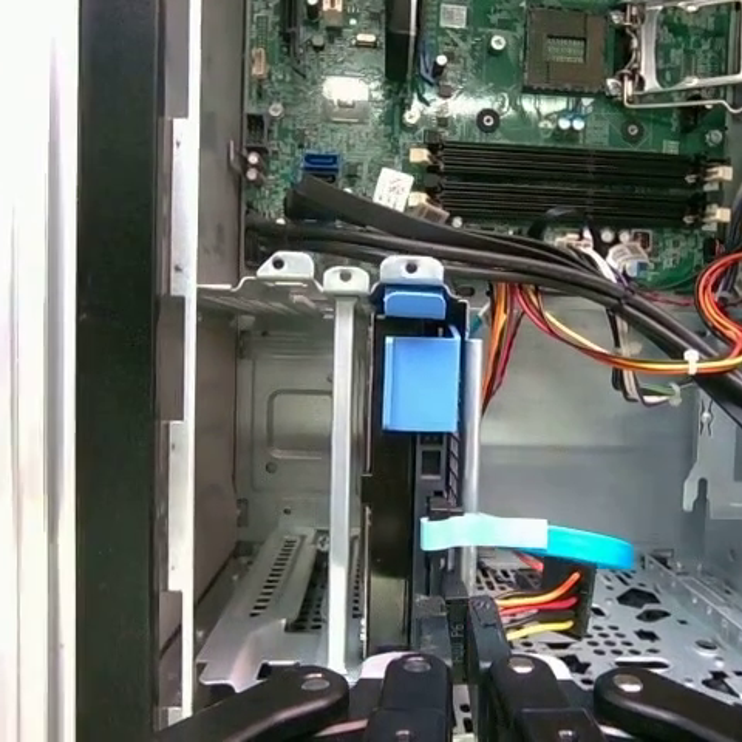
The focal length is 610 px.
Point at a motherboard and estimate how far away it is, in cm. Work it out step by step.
Position in the image: (467, 112)
Opposite edges: (246, 74), (724, 159)
Apparent size = √((724 − 246)² + (159 − 74)²) = 485 px
Physical size ≈ 24.1 cm
Depth = focal length × physical size ÷ apparent size = 610 × 24.1 ÷ 485 = 30.3 cm
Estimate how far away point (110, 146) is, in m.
0.145
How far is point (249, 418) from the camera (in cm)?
31.8
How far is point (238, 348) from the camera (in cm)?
31.6
